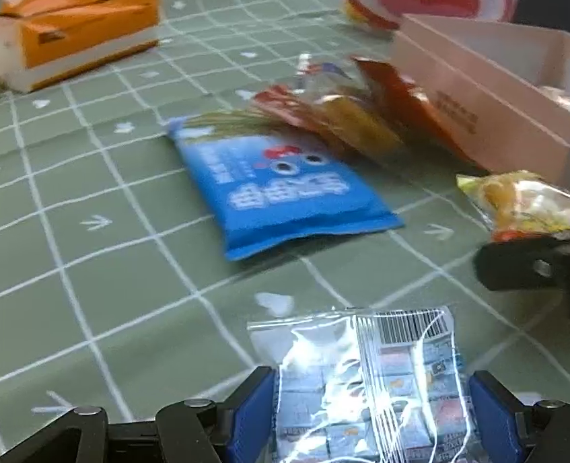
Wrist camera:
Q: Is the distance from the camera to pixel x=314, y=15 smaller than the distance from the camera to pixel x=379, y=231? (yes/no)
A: No.
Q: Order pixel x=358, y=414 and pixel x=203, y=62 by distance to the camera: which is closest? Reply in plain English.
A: Should be pixel x=358, y=414.
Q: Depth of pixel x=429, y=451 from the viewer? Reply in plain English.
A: It's 4.6 in away.
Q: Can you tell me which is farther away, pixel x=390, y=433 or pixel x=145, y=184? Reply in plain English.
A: Pixel x=145, y=184, by depth.
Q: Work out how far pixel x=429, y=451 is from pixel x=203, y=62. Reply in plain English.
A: Approximately 15.7 in.
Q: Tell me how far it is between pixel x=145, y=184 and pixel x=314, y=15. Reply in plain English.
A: Around 16.2 in.
